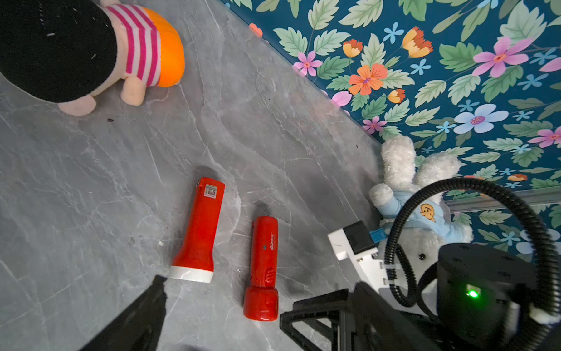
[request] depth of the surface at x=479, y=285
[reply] 17.5 centimeters
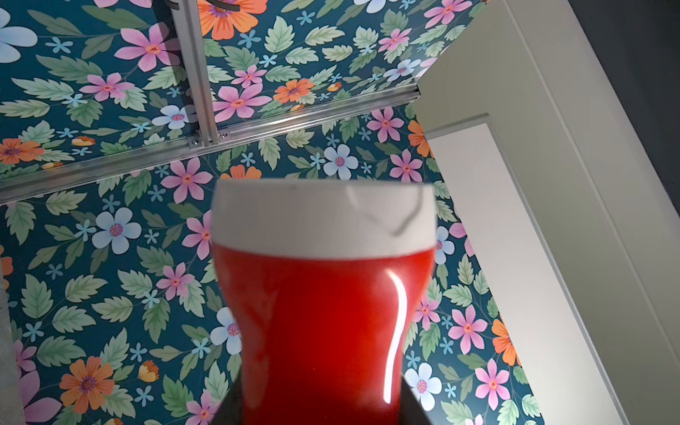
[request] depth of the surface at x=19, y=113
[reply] 48.4 centimeters
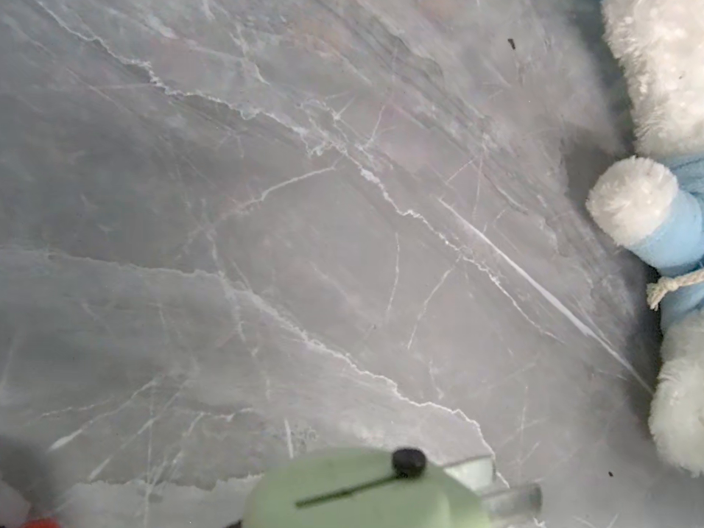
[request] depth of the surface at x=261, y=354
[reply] 21.3 centimeters
